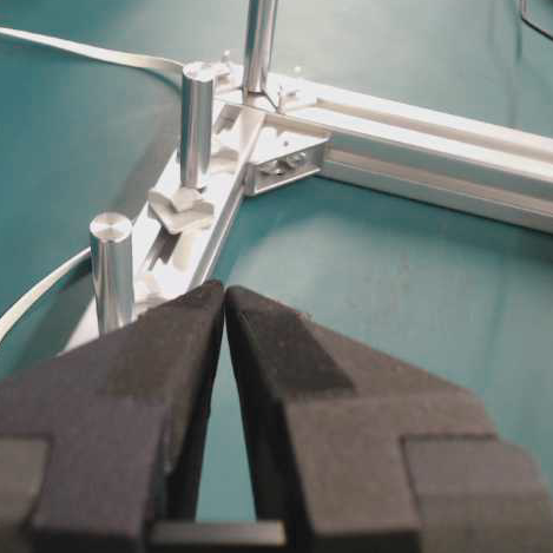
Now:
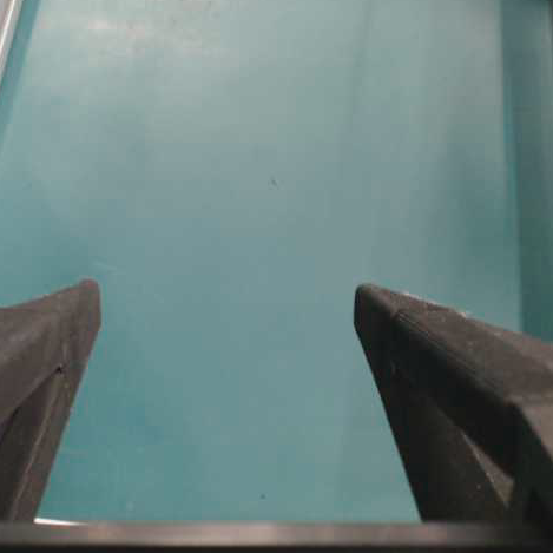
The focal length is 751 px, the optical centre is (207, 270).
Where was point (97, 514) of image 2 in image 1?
out of view
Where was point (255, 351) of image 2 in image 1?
out of view
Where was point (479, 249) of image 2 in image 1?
out of view
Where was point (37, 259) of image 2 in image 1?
out of view
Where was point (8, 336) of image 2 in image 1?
on the gripper
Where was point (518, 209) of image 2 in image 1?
out of view
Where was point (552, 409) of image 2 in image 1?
on the gripper
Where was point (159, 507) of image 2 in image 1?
out of view
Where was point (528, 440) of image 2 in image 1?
on the gripper
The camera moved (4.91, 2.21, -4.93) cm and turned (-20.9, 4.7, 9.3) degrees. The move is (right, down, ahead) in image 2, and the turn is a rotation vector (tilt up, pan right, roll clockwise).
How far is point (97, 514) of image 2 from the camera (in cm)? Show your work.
Same point in image 1: out of view, so can't triangulate
Estimated depth: about 25.2 cm
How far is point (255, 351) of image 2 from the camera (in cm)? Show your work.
Same point in image 1: out of view, so can't triangulate
Estimated depth: about 27.6 cm
